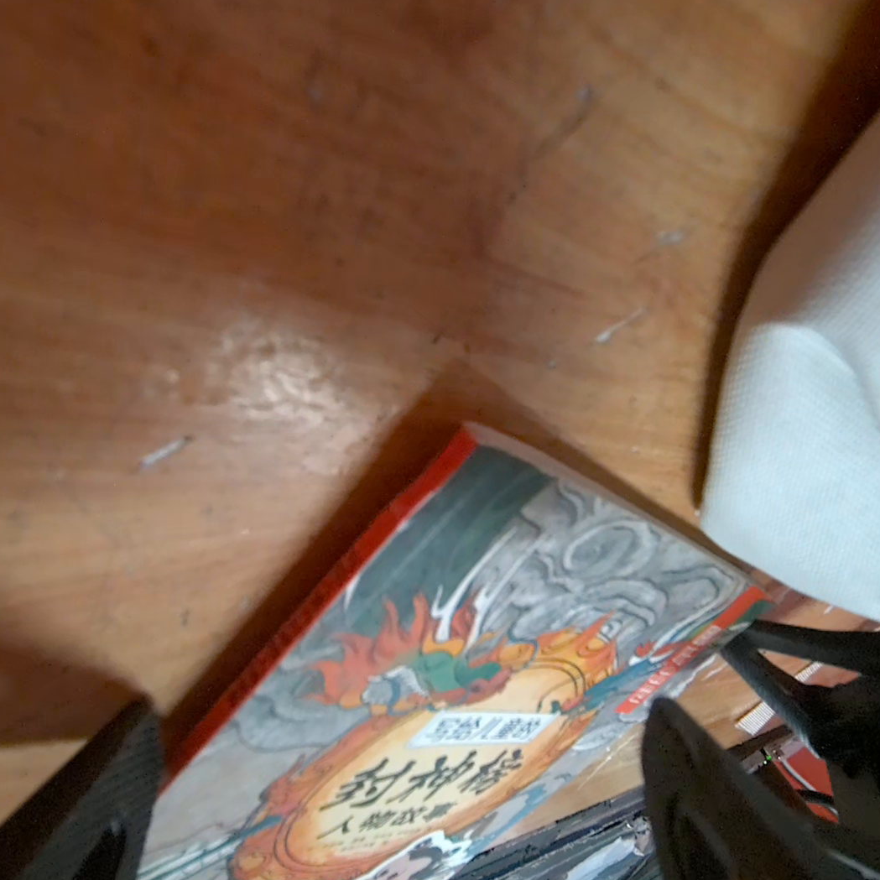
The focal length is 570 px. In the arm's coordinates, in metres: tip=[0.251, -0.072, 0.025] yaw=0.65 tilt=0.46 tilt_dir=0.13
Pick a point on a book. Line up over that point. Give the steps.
Book: at (491, 637)
Going straight down, the gripper lands at: (362, 662)
Offset right in the picture ≈ 0.029 m
Offset up in the picture ≈ -0.012 m, after correcting for the viewing angle (in raw pixels, the point is above the landing spot)
Picture right, in the arm's axes = (cos(yaw), sin(yaw)) = (cos(0.65), sin(0.65)) = (0.796, 0.605)
Picture up, in the arm's axes = (-sin(yaw), cos(yaw)) = (-0.605, 0.796)
Move = offset right × picture right + offset up × picture up = 0.029 × (0.796, 0.605) + (-0.012) × (-0.605, 0.796) = (0.030, 0.008) m
Goal = tip + move = (0.251, -0.072) + (0.030, 0.008) = (0.281, -0.064) m
Length of the move = √(0.030² + 0.008²) = 0.031 m
Lined up already (within 0.02 m)? 0.031 ≥ 0.02, so no
